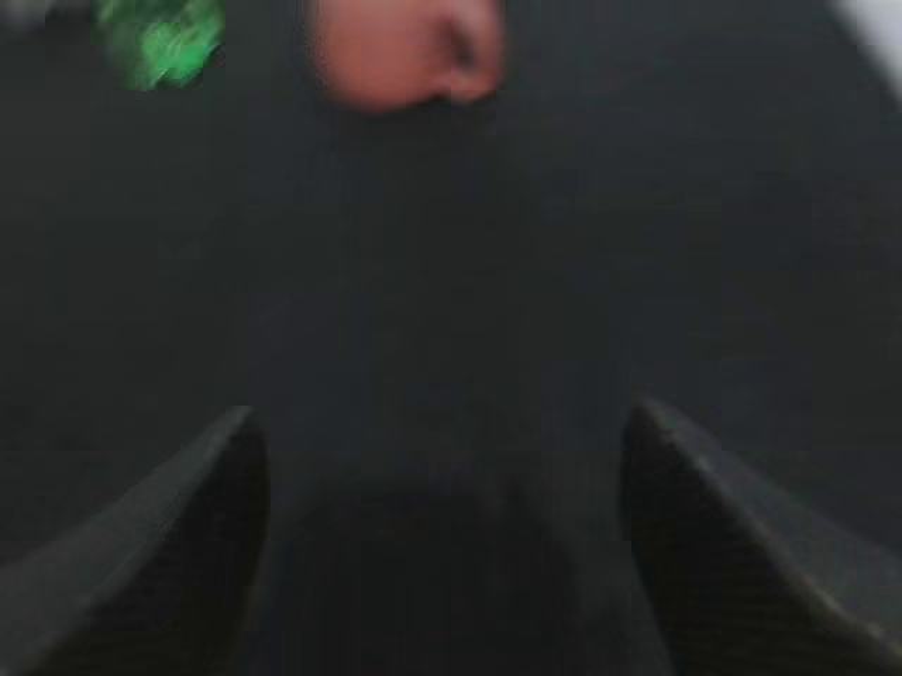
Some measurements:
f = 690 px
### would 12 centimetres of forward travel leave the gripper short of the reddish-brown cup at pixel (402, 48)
yes

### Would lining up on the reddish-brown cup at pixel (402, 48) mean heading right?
no

